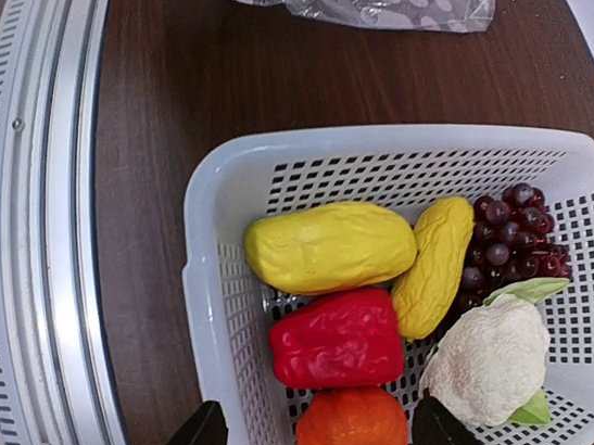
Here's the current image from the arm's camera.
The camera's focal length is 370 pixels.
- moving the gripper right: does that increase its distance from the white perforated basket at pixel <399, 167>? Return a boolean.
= False
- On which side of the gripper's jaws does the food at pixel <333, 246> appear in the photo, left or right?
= right
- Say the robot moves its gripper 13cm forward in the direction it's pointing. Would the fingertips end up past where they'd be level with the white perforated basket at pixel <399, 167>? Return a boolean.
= False
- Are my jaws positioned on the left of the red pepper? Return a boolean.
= True
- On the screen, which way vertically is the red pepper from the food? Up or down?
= down
